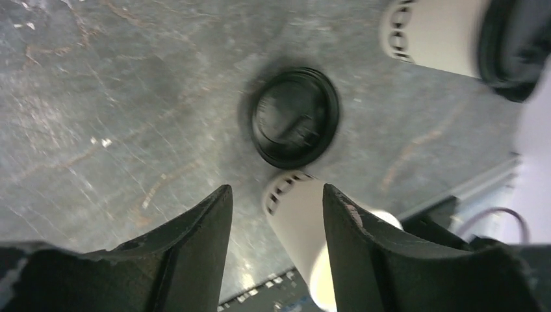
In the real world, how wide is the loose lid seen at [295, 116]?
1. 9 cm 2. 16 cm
1.
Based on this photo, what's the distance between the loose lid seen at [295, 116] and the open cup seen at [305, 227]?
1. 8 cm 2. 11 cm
2.
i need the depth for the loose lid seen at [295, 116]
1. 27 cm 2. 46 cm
1.
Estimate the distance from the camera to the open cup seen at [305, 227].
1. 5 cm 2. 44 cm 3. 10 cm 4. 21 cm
4.
